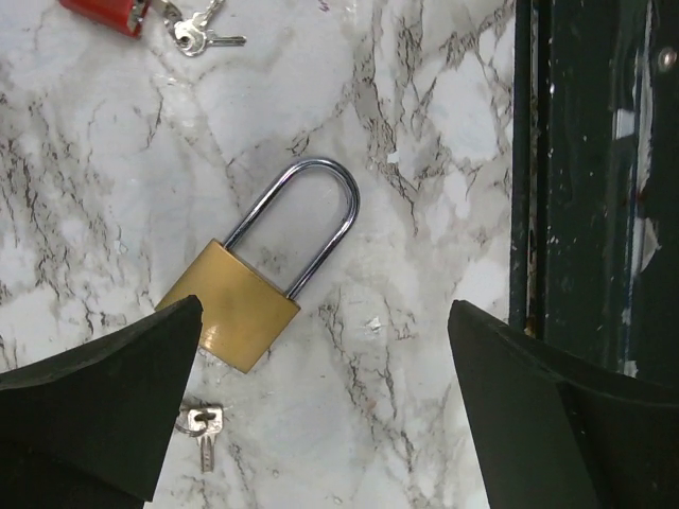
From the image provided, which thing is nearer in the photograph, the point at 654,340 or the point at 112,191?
the point at 112,191

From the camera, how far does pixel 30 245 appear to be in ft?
0.640

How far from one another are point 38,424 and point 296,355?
165 millimetres

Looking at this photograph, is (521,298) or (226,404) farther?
(521,298)

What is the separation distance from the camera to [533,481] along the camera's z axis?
8.6cm

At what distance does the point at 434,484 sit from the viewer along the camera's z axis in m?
0.267

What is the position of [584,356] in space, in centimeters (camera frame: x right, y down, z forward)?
(16.2, 6.5, 27.6)

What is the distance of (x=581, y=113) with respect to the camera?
0.246 metres

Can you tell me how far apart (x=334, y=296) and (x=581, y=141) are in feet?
0.579

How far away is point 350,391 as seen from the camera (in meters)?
0.243

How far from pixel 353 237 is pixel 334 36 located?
10.3 centimetres

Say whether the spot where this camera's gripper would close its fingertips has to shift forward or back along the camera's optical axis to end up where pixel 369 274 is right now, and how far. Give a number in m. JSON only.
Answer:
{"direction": "forward", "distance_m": 0.084}

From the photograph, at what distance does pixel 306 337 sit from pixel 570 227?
17.6cm

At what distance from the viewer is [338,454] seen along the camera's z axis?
24.8 centimetres

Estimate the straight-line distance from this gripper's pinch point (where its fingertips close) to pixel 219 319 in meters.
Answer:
0.077

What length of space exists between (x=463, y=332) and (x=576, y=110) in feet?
0.611

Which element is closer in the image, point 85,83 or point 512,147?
point 85,83

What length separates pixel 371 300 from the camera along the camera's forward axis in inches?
9.30

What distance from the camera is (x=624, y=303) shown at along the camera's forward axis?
0.273 m

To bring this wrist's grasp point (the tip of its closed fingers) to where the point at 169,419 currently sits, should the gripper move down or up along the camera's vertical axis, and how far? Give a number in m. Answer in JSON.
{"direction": "down", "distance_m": 0.029}

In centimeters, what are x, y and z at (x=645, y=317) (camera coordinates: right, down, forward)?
(20.5, 3.9, 27.8)

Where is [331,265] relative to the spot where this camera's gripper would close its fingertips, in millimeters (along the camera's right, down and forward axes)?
(0, -15, 79)

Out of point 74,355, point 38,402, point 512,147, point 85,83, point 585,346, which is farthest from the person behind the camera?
point 585,346

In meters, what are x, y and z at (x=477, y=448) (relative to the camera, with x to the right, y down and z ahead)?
(0.040, 0.056, 0.122)

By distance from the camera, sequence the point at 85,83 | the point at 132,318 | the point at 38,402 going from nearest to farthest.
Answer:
the point at 38,402, the point at 85,83, the point at 132,318

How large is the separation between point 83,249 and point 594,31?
0.303 meters

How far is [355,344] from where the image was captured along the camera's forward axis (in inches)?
9.39
